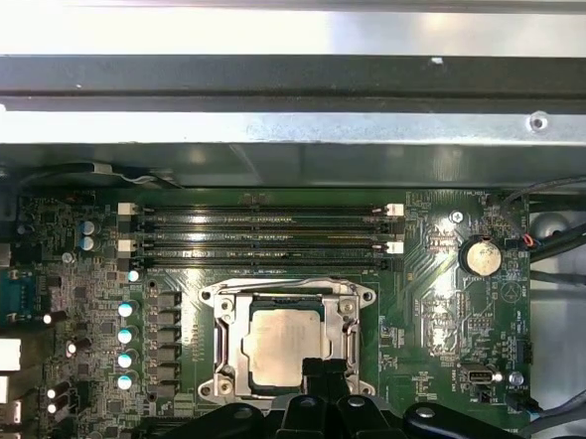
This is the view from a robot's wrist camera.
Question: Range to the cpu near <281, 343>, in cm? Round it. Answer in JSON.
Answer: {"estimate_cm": 22}

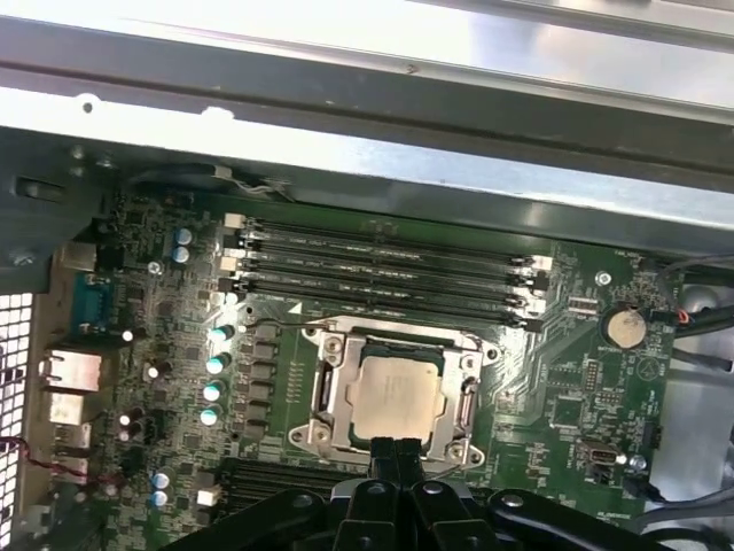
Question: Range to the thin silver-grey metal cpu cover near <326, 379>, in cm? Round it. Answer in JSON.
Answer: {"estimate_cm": 23}

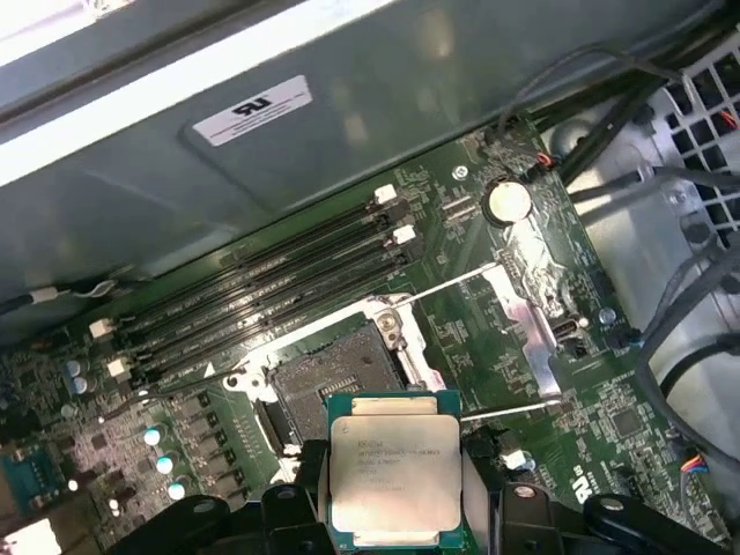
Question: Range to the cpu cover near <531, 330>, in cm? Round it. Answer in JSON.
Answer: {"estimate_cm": 22}

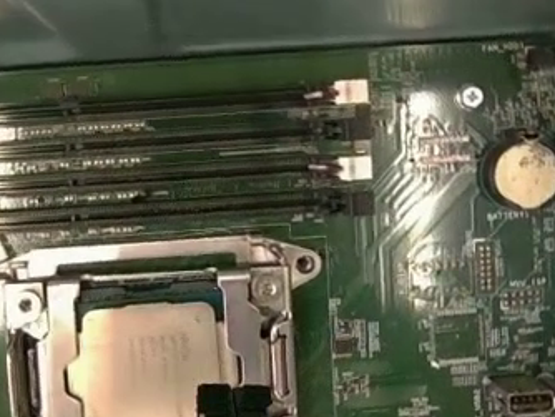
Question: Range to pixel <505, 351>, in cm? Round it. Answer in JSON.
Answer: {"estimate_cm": 21}

